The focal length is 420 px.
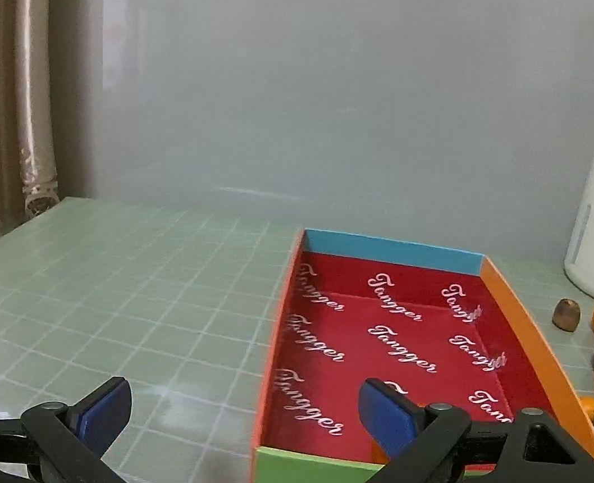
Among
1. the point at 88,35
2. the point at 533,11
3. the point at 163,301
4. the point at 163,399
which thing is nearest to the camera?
the point at 163,399

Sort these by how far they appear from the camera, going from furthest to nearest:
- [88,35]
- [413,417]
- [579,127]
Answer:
[88,35] → [579,127] → [413,417]

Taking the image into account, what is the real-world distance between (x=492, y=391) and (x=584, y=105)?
0.443 metres

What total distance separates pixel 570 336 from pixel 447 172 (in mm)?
272

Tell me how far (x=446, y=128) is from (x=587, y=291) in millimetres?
276

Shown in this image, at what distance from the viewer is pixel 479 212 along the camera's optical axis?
54.3 cm

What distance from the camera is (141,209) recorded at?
54.7cm

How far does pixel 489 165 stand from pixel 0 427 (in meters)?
0.576

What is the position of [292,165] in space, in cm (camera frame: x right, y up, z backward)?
(-0.5, 10.4, -57.1)

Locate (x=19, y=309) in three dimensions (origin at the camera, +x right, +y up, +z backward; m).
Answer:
(-0.232, -0.053, -0.294)

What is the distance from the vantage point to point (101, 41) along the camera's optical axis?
0.548m

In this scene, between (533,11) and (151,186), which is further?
(151,186)

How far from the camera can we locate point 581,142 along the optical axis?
18.87 inches

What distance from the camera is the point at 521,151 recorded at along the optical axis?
0.504 m

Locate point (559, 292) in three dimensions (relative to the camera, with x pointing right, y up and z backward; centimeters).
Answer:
(32.0, -5.3, -43.4)

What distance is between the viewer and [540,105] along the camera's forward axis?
0.478 metres

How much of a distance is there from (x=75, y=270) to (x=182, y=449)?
24.4 centimetres

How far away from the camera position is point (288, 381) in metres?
0.260

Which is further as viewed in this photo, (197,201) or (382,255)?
(197,201)

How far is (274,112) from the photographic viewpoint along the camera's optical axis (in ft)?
1.806

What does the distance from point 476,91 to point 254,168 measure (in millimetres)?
326

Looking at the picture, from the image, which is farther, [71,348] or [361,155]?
[361,155]

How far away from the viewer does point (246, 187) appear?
0.593m
